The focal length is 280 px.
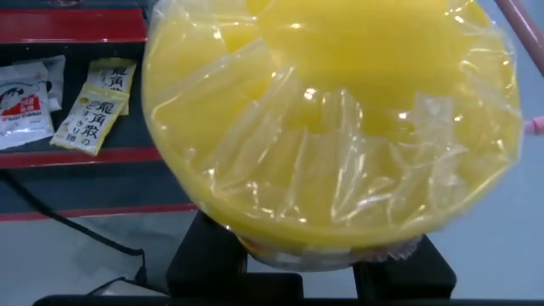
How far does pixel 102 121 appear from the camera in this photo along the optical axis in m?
0.73

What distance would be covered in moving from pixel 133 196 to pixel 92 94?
46.3cm

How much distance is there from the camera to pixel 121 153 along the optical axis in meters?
0.73

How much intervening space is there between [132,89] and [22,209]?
71.6cm

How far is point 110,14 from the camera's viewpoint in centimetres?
35.7

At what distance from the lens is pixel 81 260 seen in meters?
1.08

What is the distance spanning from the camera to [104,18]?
0.36 metres

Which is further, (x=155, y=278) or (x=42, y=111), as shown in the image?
(x=155, y=278)

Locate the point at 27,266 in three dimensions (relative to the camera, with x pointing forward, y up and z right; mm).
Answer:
(1066, -432, -931)

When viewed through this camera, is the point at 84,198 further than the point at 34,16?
Yes

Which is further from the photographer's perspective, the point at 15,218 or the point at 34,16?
the point at 15,218

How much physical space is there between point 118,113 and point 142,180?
0.43 metres

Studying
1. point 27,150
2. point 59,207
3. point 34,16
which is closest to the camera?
point 34,16

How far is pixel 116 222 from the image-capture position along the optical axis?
113.7 cm

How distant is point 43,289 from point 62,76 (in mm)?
809

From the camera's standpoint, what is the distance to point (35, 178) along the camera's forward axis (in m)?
1.08

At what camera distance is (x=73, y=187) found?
1.08 metres

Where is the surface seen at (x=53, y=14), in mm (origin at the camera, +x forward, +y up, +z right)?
(353, 178, -277)

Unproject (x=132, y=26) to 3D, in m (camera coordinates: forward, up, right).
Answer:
(0.367, 0.169, -0.183)

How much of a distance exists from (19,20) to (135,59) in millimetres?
492

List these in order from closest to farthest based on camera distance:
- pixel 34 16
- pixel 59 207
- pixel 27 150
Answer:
pixel 34 16 < pixel 27 150 < pixel 59 207

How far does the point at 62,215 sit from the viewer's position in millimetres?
1077

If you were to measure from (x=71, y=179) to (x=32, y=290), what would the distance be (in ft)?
1.39
